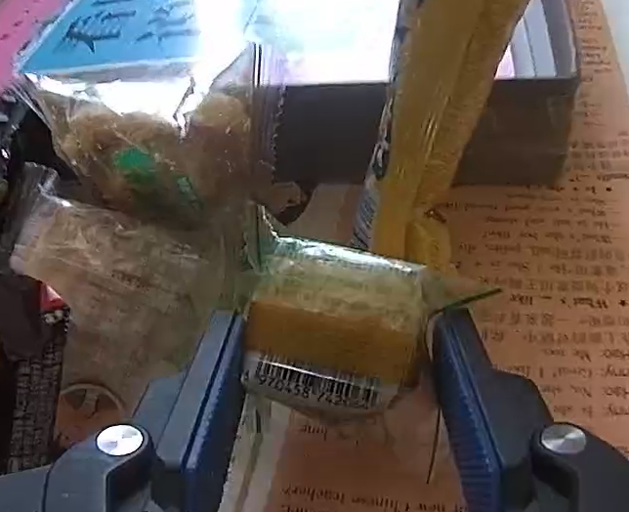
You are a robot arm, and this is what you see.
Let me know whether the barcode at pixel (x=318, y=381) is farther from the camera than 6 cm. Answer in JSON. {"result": true}
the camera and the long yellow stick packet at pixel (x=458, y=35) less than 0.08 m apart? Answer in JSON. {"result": false}
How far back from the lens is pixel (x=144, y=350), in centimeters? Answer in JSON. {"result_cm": 14.0}
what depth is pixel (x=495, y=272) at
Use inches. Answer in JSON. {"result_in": 6.3}
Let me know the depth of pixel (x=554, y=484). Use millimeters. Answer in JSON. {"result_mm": 74}
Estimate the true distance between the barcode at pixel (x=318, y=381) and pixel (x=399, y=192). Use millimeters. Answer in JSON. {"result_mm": 47}
